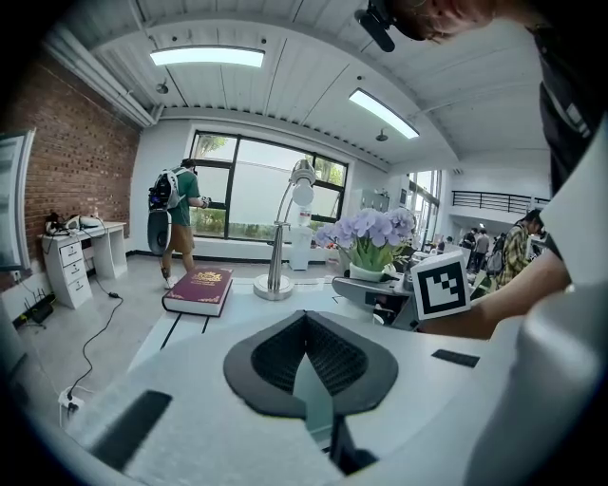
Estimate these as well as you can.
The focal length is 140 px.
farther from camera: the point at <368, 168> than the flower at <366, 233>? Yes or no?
yes

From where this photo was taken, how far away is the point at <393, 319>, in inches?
Maybe 6.2in.

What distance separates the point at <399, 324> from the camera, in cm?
It's 14.8cm away.

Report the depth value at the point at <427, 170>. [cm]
Roughly 239.8cm.

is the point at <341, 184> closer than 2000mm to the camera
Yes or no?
no

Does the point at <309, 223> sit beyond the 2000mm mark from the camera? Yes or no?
yes

